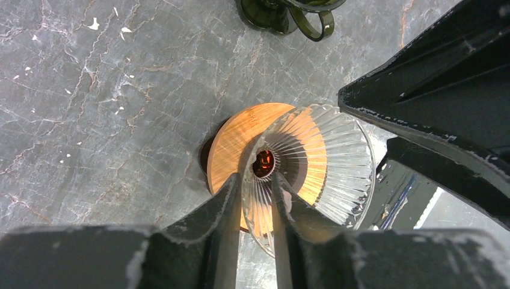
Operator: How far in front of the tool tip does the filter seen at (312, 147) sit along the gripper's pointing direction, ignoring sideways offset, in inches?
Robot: 1.8 in forward.
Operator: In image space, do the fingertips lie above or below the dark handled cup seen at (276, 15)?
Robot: The fingertips appear below the dark handled cup seen at (276, 15) in the picture.
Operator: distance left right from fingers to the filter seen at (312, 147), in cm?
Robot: 4.3 cm to the right, more or less.
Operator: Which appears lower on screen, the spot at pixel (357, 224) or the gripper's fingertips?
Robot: The spot at pixel (357, 224) is lower in the 2D image.
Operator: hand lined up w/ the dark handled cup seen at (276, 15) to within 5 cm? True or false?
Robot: true
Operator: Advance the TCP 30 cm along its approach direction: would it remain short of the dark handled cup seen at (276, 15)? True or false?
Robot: false
